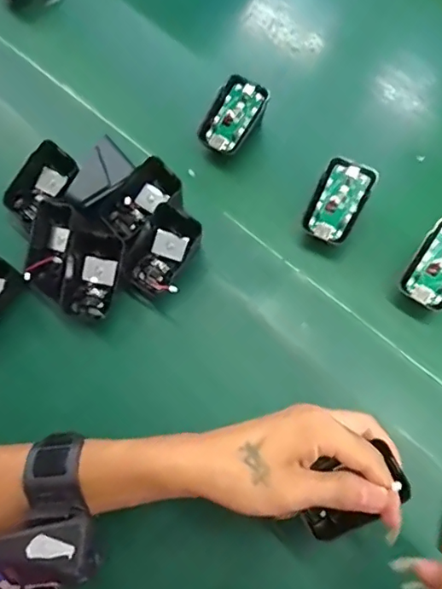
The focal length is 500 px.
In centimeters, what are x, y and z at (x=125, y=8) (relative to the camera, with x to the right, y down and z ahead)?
(-12.7, -38.0, 69.2)

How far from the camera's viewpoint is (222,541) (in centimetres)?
33.6

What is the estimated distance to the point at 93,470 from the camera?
1.001 feet

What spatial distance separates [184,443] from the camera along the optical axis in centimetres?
30.5

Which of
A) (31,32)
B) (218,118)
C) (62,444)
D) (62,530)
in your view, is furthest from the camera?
(31,32)

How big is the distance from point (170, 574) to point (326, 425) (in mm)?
153

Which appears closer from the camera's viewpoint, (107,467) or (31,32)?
(107,467)

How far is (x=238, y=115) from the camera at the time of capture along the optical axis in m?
0.465

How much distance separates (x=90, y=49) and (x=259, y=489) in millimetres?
645

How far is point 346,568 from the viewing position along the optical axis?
321mm

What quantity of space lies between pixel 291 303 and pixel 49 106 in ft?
1.460

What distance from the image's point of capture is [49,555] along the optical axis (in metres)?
0.279

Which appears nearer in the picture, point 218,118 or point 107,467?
point 107,467

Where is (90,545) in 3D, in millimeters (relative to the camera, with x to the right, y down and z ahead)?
(-74, 144, 279)

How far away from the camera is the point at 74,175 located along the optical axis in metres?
0.415

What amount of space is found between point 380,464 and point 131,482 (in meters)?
0.151

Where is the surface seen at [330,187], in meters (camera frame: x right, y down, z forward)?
(0.093, -0.090, 0.431)

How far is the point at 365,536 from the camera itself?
32.4 cm

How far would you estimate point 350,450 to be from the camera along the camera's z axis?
295 mm

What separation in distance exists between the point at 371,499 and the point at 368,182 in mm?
256

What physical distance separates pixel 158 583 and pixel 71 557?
0.269ft

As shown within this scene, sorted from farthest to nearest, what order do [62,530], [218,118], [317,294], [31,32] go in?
[31,32] → [218,118] → [317,294] → [62,530]
